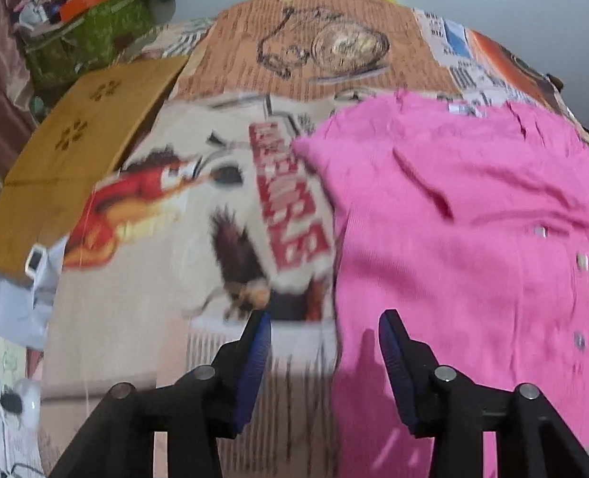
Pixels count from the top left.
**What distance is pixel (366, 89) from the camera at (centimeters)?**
35.1 cm

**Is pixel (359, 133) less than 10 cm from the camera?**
no

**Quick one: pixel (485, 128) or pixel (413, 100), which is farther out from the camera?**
pixel (413, 100)

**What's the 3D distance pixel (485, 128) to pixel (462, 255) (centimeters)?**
20.0 cm

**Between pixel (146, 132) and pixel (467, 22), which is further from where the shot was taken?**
pixel (467, 22)

